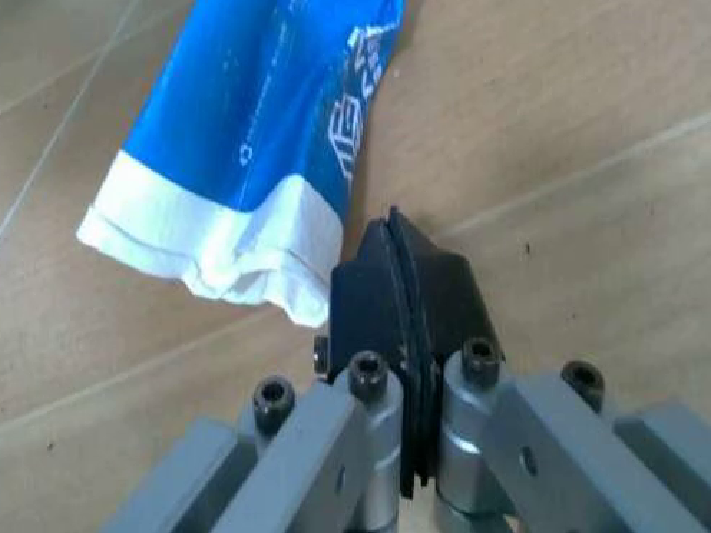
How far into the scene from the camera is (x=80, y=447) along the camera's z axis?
0.172m

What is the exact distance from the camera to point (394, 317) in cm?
10.7

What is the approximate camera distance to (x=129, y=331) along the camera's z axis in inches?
7.06

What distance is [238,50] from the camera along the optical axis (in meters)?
0.142

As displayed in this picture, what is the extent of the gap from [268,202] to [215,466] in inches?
3.28

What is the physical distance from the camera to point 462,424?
92mm

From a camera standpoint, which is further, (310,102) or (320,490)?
(310,102)

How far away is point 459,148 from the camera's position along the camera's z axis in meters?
0.157

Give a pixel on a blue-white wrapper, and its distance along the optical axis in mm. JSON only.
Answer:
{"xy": [258, 122], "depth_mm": 149}

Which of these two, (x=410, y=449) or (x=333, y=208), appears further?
(x=333, y=208)

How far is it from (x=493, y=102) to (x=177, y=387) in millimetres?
135

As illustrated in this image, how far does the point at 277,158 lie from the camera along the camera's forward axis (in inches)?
5.86

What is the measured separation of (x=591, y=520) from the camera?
0.064 meters

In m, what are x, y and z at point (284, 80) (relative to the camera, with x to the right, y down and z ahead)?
(-0.024, -0.047, 0.152)

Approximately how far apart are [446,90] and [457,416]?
10.1cm

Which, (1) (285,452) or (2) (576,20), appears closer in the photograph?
(1) (285,452)

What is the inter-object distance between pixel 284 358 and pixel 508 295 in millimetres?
74

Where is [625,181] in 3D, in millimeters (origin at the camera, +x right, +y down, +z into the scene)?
(80, -19, 138)
